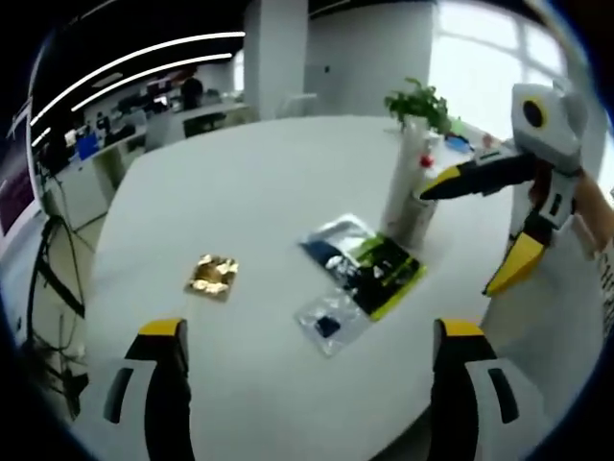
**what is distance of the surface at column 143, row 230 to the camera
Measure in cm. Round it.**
30

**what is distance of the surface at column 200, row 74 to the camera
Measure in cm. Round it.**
317

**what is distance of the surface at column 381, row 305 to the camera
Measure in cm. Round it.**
22

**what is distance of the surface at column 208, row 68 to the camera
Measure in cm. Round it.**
319

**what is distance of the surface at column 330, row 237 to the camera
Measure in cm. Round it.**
30

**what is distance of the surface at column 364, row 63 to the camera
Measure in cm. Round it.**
212

